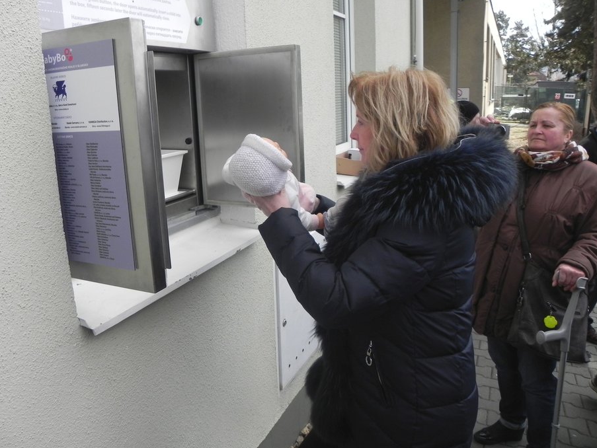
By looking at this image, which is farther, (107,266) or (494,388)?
(494,388)

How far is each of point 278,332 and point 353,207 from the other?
1561mm

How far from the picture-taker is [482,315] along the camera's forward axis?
285 centimetres

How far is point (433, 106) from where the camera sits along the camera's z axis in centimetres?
163

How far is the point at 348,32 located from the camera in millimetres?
4780

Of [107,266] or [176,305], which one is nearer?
[107,266]

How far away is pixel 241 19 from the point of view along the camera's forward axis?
94.5 inches

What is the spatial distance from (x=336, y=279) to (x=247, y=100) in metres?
1.11

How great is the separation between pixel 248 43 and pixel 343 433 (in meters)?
1.75

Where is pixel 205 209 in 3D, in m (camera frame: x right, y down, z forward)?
(-0.48, -0.07, 2.62)

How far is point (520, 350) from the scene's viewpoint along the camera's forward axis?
2.80 m

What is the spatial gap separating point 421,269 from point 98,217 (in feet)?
3.05

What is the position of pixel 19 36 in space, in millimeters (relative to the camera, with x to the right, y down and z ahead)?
(-700, -470, 1280)

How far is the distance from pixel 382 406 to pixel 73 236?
1.10 metres

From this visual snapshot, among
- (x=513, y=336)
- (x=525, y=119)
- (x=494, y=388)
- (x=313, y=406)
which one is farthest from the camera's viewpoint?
(x=525, y=119)

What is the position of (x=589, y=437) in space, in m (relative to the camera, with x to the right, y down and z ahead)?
(1.84, 1.35, 3.31)

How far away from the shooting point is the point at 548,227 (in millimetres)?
2658

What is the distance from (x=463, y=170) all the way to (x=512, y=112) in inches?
970

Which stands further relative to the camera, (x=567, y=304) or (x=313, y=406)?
(x=567, y=304)

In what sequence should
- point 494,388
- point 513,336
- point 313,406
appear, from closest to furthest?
point 313,406
point 513,336
point 494,388

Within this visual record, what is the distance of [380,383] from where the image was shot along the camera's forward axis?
5.47 feet

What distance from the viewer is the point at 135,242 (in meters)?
1.43

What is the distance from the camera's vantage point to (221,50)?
2.47 metres
